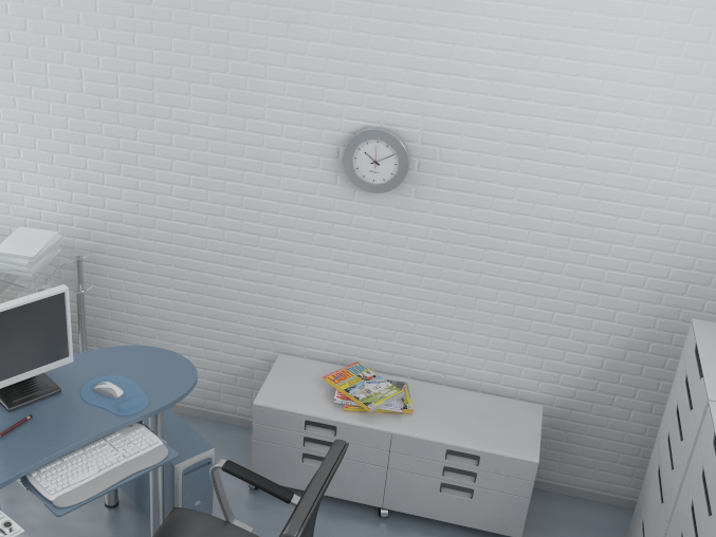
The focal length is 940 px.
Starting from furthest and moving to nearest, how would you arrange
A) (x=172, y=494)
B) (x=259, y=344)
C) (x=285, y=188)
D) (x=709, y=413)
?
1. (x=259, y=344)
2. (x=285, y=188)
3. (x=172, y=494)
4. (x=709, y=413)

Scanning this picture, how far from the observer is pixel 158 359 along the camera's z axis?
3779 mm

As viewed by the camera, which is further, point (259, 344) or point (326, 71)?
point (259, 344)

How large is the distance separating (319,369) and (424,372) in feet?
1.59

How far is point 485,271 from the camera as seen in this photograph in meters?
4.06

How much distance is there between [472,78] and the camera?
3.71 meters

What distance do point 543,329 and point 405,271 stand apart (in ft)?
2.13

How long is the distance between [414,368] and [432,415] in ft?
1.08

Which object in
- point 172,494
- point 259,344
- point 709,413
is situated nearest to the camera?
point 709,413

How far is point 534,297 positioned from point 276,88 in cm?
141

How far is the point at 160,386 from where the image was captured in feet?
11.9

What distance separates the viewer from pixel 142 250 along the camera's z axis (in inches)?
172

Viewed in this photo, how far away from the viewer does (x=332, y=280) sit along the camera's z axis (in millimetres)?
4236

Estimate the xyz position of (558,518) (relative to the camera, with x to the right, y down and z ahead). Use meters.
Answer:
(0.91, 1.14, 4.29)

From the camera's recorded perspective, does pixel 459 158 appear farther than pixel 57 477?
Yes

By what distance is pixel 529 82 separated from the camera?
367 centimetres

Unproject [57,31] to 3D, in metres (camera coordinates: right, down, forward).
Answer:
(-1.29, -1.02, 3.99)

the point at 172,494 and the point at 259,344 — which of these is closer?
the point at 172,494

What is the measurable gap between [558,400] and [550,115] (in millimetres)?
1321

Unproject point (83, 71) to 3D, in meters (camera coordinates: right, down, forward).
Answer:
(-1.19, -0.86, 4.04)

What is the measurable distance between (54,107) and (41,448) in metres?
1.65

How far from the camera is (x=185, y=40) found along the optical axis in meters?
3.88

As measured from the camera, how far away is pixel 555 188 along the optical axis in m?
3.83
